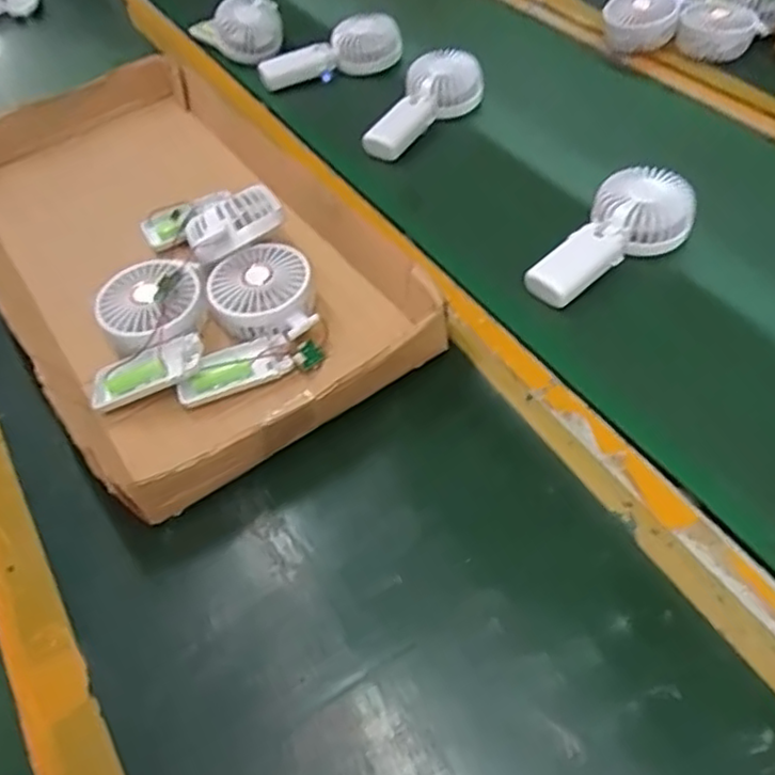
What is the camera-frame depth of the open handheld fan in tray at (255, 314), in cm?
57.3
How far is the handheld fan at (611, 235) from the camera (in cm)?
61.4
